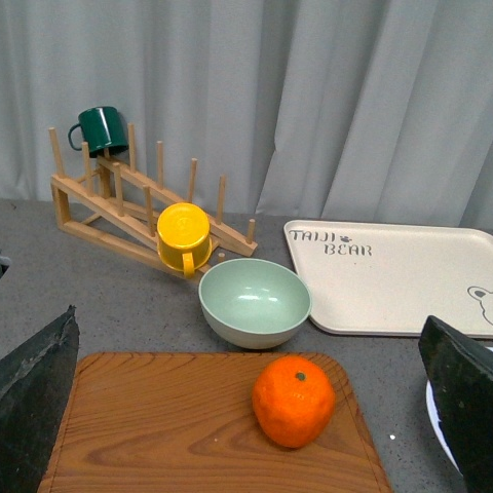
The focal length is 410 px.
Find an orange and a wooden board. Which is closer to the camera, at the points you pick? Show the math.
Orange: at (294, 397), depth ≈ 35.1 cm
Wooden board: at (157, 421), depth ≈ 39.7 cm
Compare the depths: 35.1 < 39.7
Closer: orange
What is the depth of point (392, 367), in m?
0.485
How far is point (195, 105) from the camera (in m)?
0.677
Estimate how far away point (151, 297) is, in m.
0.564
